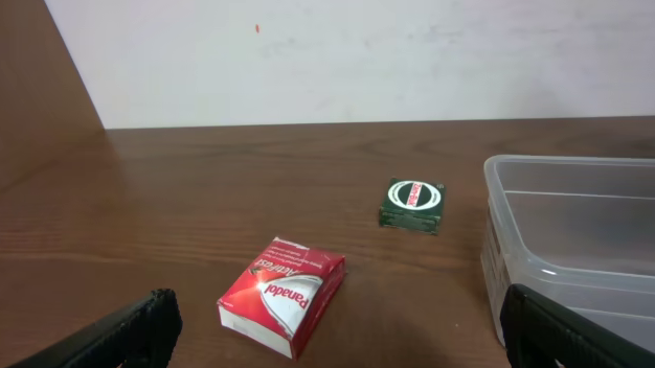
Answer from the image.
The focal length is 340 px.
camera depth of pixel 258,251: 35.6 cm.
camera depth of pixel 362,260: 33.1 cm.
camera depth of pixel 260,185: 46.5 cm.
camera depth of pixel 376,145: 53.5 cm.
camera depth of pixel 10,113: 53.2 cm.
camera depth of pixel 119,268: 35.2 cm.
viewer distance to pixel 355,330: 26.8 cm.
